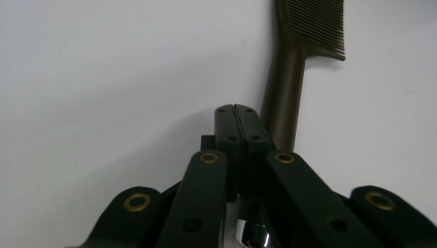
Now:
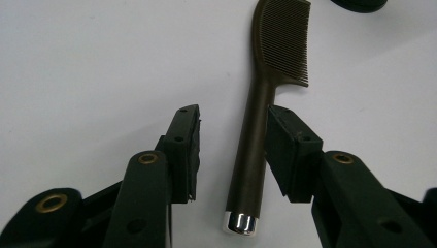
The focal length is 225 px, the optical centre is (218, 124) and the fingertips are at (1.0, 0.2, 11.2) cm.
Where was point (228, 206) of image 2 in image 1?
[241, 212]
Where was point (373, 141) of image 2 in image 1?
[422, 131]
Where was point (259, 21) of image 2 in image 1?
out of view
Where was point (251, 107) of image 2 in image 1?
[275, 84]
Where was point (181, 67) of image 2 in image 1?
[185, 32]
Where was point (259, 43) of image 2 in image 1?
[284, 3]
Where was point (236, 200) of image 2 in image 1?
[254, 208]
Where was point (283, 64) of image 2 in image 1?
[315, 31]
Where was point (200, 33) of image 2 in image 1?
out of view
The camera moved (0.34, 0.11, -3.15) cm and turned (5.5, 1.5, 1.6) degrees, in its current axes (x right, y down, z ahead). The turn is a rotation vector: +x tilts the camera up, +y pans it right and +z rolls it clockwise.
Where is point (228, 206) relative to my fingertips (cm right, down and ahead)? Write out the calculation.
Match in image 1: (241, 212)
Lens distortion: small
Without the rotation = (241, 212) rotated by (-5.5, -1.5, -1.6) degrees = (239, 237)
Shift in y = 237 - 206 = 31 px
Pixels from centre = 237 - 124 = 113 px
Depth = (focal length * move down - pixels from centre * move ahead) / shift = (225 * 0.11 - 113 * (-3.15)) / 31 = (24.75 - (-355.95)) / 31 = 380.7 / 31 = 12.3 cm
Right of the camera = (x - centre x) * depth / focal length = (228 - 218) * 12.3 / 225 = 0.5 cm
Down from the camera = (y - centre y) * depth / focal length = (206 - 124) * 12.3 / 225 = 4.5 cm
Offset = (right, down, depth) - fingertips = (0.5, 4.5, 12.3) - (1.0, 0.2, 11.2) = (-0.5, 4.3, 1.1) cm
Between the fingers? no
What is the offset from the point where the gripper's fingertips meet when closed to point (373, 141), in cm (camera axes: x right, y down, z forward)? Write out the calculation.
Match in image 1: (422, 131)
Lens distortion: small
Without the rotation = (422, 131) rotated by (-5.5, -1.5, -1.6) degrees = (413, 147)
Shift in x = 413 - 373 = 40 px
Pixels from centre = 413 - 218 = 195 px
Depth = (focal length * move right - pixels from centre * move ahead) / shift = (225 * 0.34 - 195 * (-3.15)) / 40 = (76.5 - (-614.25)) / 40 = 690.75 / 40 = 17.3 cm
Right of the camera ~ 12.1 cm
Down from the camera ~ 1.3 cm
Offset = (right, down, depth) - fingertips = (12.1, 1.3, 17.3) - (1.0, 0.2, 11.2) = (11.1, 1.1, 6.1) cm
Between the fingers? no
